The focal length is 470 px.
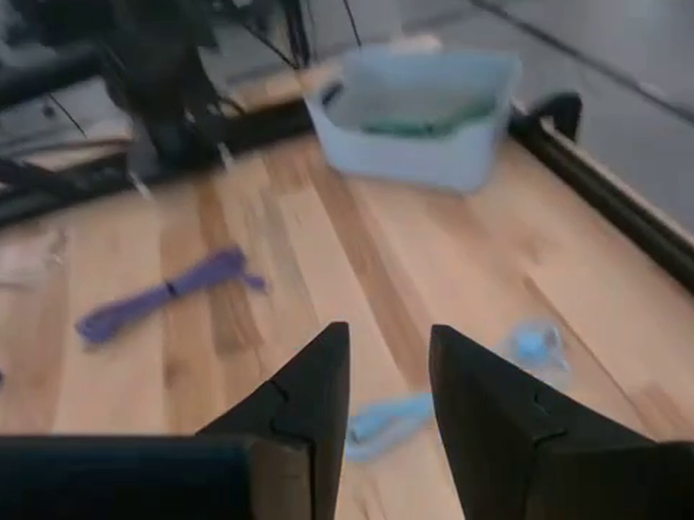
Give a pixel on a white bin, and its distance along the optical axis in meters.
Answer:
[418,107], 0.565 meters

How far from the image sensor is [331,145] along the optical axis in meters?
0.51

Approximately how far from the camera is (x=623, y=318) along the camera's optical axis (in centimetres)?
35.0

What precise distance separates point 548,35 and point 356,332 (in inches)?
116.07

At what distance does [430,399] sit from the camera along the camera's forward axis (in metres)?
0.32

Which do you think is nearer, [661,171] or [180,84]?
[180,84]

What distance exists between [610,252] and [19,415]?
49.8 cm

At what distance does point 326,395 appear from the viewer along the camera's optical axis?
2.80 inches

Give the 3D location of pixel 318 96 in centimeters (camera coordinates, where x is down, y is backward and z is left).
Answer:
(-17.7, -51.1, 3.1)

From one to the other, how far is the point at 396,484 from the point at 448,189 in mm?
290

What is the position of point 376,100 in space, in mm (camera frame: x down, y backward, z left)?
(-195, -578, -36)

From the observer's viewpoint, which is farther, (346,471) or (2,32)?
(2,32)

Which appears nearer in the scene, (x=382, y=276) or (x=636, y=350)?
(x=636, y=350)

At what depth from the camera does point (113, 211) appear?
0.55 metres

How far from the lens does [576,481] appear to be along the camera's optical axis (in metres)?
0.05

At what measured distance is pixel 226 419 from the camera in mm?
64

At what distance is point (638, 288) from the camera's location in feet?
1.20

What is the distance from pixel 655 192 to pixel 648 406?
1.70 metres
